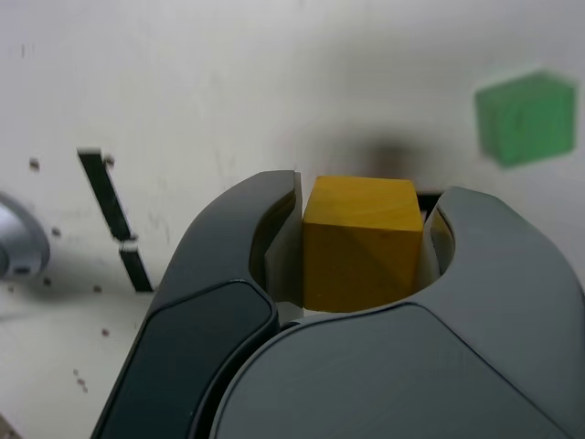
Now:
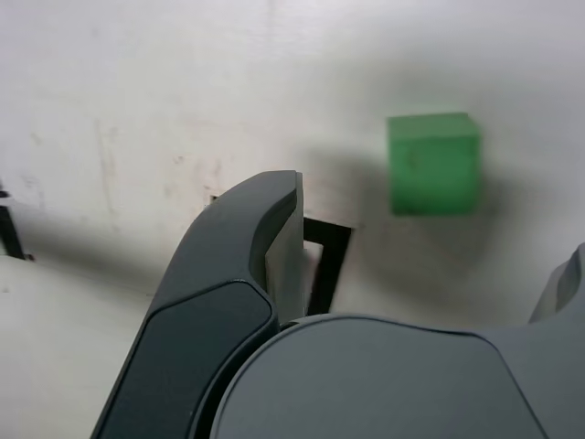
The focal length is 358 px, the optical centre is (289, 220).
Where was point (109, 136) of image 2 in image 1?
[229, 167]
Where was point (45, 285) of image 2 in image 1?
hidden
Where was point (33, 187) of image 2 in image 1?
[160, 226]
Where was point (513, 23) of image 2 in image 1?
out of view
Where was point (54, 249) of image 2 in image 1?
hidden
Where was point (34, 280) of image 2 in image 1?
hidden
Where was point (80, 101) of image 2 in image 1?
[203, 142]
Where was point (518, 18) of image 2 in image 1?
out of view
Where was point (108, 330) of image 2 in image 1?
hidden
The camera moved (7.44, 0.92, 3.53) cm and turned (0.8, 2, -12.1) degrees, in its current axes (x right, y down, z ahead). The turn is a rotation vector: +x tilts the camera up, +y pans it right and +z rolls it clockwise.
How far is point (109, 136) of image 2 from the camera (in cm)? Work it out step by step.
Same point in image 1: (229, 167)
Lens distortion: small
Corrected for the turn = (229, 167) rotated by (-0.8, -2, 12.1) degrees = (228, 159)
Parallax in x = 228 − 109 = 119 px
Pixels from centre = 228 − 289 = -61 px
Depth = (focal length × move right − pixels from centre × move ahead) ÷ parallax = (358 × 7.44 − (-61) × 3.53) ÷ 119 = (2663.52 − (-215.33)) ÷ 119 = 2878.85 ÷ 119 = 24.2 cm
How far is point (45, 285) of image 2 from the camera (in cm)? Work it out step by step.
Same point in image 1: hidden, so can't triangulate
Estimated depth ≈ 33.1 cm
